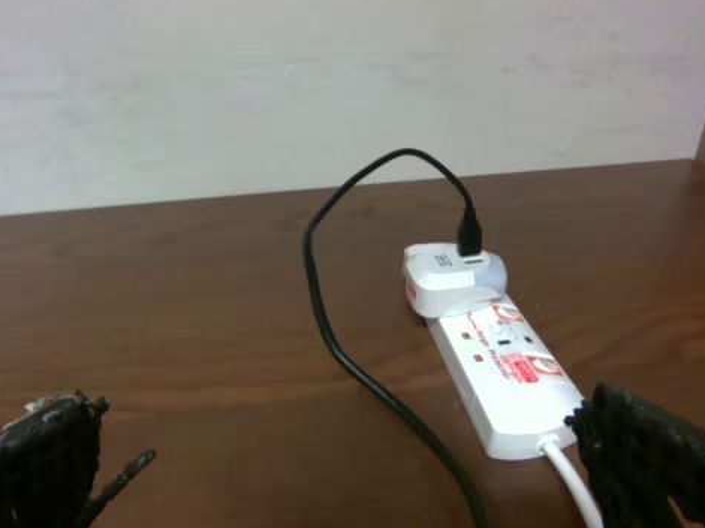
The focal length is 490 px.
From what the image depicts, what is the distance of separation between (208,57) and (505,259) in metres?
0.381

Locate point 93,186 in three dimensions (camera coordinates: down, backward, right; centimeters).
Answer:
(-9.6, -57.8, -31.8)

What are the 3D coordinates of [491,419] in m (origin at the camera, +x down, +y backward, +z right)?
(0.088, -0.280, 0.078)

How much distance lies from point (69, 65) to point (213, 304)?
0.324 metres

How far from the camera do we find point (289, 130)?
0.581 metres

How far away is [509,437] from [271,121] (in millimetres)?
439

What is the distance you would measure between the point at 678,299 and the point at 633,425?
400 millimetres

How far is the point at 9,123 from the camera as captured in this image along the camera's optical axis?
0.524 meters

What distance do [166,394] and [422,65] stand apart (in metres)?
0.450

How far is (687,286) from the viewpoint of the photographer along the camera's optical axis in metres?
0.429

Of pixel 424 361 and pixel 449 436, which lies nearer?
pixel 449 436

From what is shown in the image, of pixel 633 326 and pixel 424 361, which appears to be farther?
pixel 633 326

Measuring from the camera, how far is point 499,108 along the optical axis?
0.607 m

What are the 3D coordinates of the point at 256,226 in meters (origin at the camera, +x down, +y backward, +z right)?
(-0.042, -0.539, -0.107)

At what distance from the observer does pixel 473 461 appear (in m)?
0.283

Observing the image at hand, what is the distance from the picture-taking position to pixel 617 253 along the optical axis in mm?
477

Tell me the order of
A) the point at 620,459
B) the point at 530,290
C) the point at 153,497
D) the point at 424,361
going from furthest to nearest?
the point at 530,290, the point at 424,361, the point at 153,497, the point at 620,459

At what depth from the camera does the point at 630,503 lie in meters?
0.085

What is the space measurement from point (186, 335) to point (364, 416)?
0.162 m

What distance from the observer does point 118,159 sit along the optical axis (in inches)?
22.31

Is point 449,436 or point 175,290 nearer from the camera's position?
point 449,436

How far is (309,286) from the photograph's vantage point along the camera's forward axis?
0.436 metres

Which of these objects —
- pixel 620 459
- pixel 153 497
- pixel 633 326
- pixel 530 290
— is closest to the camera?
pixel 620 459
